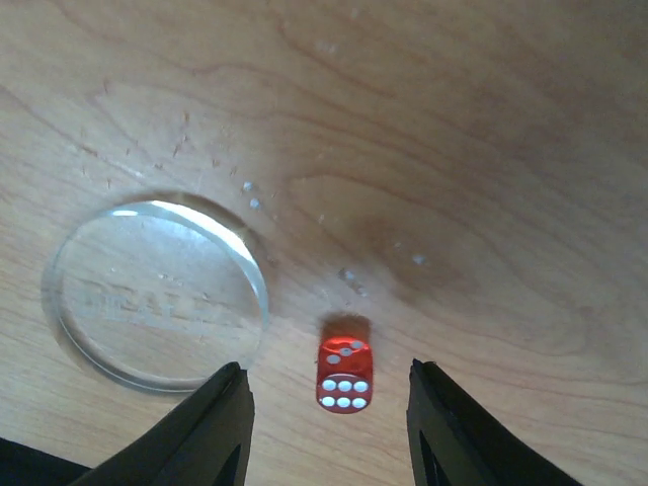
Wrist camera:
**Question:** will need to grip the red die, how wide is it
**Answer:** 15 mm

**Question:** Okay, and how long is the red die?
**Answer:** 21 mm

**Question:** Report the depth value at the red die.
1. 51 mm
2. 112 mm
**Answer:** 2

